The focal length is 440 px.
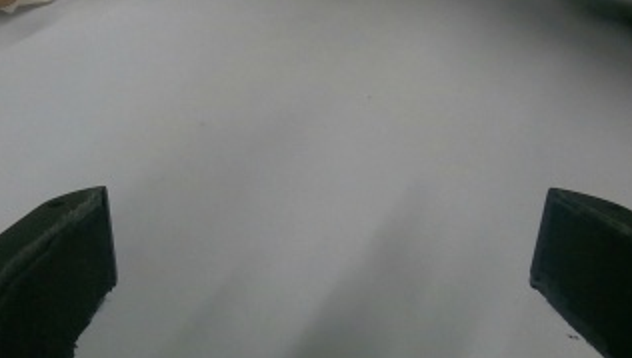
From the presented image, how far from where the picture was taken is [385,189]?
0.556 ft

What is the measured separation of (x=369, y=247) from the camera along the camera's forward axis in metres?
0.154

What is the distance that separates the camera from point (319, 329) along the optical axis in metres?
0.135

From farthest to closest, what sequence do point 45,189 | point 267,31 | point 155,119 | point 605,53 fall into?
point 605,53, point 267,31, point 155,119, point 45,189

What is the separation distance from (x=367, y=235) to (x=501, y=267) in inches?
1.98

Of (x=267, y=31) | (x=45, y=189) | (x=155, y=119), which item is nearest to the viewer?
(x=45, y=189)

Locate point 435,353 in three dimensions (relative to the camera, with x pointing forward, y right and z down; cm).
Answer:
(13.9, 3.7, 5.5)

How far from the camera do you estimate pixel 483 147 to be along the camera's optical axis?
0.632 ft

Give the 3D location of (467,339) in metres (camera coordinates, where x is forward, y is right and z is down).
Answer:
(0.144, 0.048, 0.052)

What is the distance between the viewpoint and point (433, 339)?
0.142 metres

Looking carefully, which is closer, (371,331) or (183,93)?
(371,331)

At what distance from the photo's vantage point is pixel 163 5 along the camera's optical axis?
19.9 cm

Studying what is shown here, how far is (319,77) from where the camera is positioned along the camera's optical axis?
0.194 metres

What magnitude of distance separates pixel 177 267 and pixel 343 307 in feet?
0.178

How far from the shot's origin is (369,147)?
0.179 meters

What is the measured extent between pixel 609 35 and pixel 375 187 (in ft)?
0.649

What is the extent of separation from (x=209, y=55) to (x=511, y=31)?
0.551 feet

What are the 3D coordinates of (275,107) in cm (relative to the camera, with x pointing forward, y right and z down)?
(18.0, -1.7, -3.0)

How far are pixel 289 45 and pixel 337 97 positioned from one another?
37 mm

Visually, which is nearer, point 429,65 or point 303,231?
point 303,231

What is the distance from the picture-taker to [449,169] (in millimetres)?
182

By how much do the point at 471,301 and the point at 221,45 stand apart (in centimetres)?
14.6
